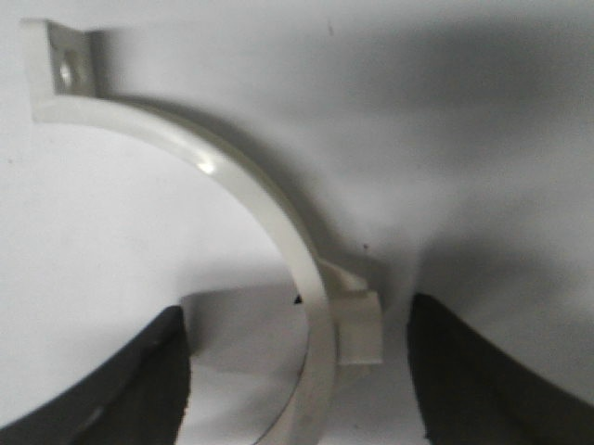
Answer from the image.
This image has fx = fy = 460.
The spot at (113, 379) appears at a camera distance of 0.080 m.
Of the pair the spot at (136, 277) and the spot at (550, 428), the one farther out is the spot at (136, 277).
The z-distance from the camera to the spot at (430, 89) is 0.115 m.
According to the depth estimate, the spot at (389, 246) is 0.122 m from the camera.
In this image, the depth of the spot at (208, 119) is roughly 0.115 m.
